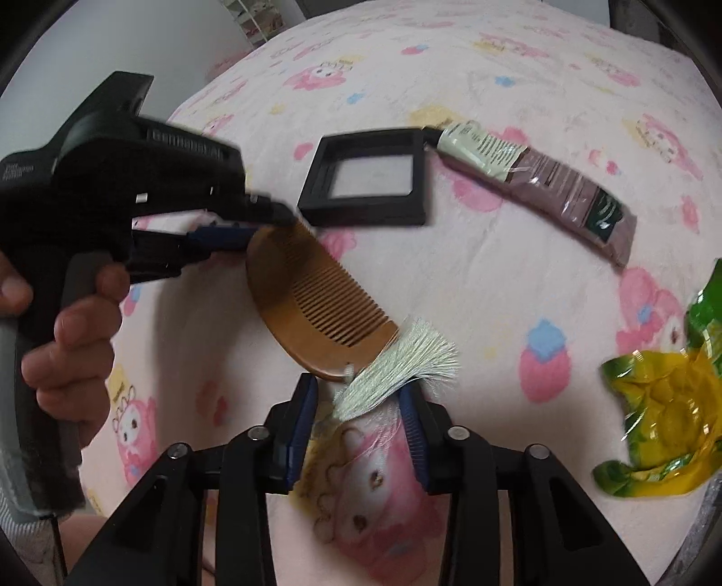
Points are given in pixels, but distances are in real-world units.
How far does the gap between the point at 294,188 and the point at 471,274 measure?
11.2 centimetres

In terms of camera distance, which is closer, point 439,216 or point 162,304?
point 439,216

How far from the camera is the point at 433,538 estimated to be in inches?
2.87

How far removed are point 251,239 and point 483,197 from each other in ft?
0.401

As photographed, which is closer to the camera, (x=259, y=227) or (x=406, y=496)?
(x=406, y=496)

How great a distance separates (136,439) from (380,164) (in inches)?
9.03

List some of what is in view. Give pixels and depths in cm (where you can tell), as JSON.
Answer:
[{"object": "black square box", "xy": [366, 180]}, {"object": "pink fleece blanket", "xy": [497, 280], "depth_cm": 9.9}, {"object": "wooden comb", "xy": [312, 302]}, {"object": "pale tassel", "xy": [397, 370]}]

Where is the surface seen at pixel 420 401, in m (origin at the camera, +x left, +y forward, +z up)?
(-0.021, 0.090, -0.032)

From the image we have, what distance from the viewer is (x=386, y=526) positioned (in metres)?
0.080

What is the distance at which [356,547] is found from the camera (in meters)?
0.079

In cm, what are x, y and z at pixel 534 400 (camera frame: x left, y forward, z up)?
(-6.3, 8.1, -3.3)

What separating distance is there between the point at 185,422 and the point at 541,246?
0.192 meters

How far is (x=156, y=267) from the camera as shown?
0.118 metres

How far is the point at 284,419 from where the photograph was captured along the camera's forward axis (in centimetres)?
8.4

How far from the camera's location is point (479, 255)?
0.106m

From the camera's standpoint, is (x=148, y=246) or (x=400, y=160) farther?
(x=400, y=160)

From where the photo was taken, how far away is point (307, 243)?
0.137 metres

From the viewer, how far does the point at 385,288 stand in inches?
4.72
